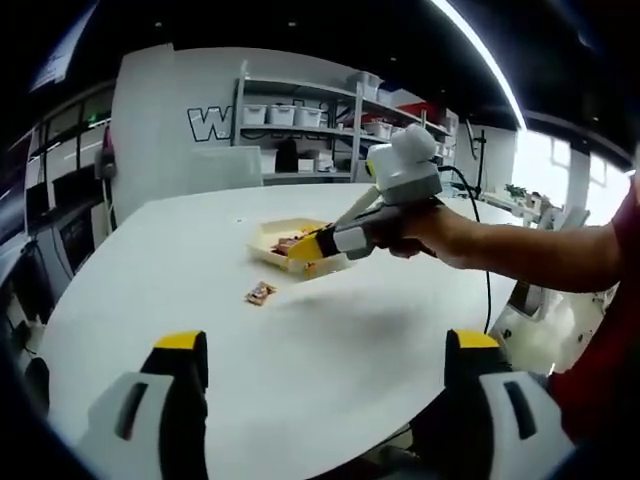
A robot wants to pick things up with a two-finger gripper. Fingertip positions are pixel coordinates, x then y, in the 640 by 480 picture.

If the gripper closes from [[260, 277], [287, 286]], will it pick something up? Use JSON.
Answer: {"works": false, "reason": "misses"}

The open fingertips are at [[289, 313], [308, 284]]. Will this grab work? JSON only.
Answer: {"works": false, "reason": "misses"}

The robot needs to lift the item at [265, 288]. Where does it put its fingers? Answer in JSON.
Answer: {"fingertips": [[249, 290], [274, 299]]}

